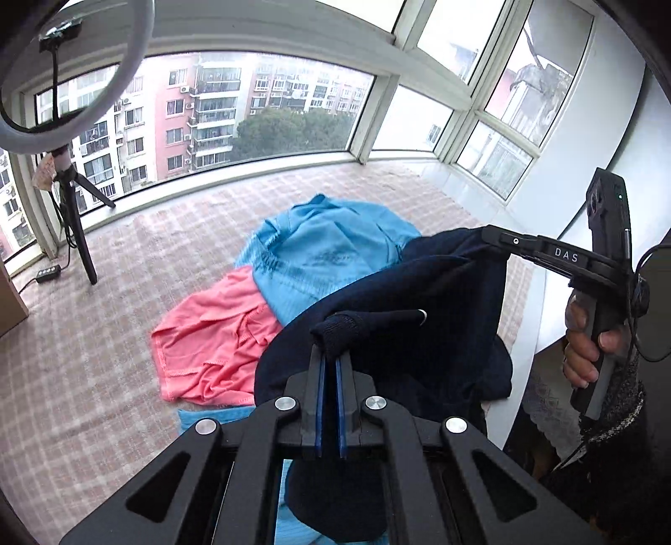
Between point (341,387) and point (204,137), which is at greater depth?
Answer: point (204,137)
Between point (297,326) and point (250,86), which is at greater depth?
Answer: point (250,86)
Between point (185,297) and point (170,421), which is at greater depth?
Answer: point (185,297)
